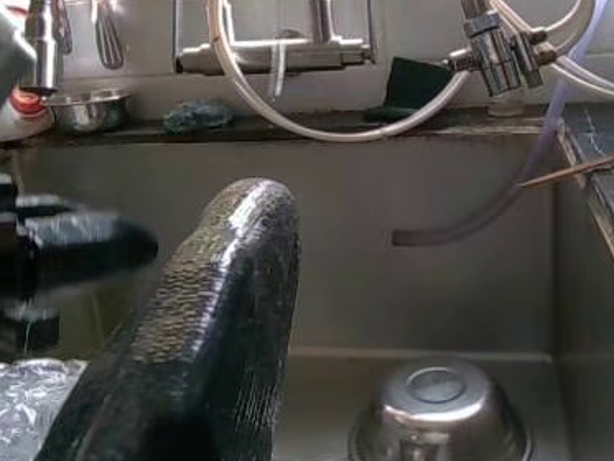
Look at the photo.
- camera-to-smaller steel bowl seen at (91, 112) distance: 25.0 inches.
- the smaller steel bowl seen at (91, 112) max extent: 2.8 inches.
